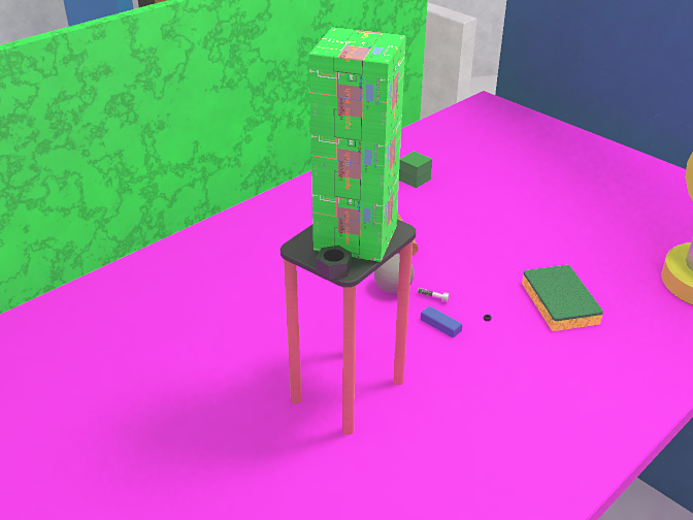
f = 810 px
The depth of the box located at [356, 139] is 75.4 centimeters.
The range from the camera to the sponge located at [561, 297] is 110.6 centimeters.
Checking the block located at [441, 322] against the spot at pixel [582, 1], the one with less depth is the block located at [441, 322].
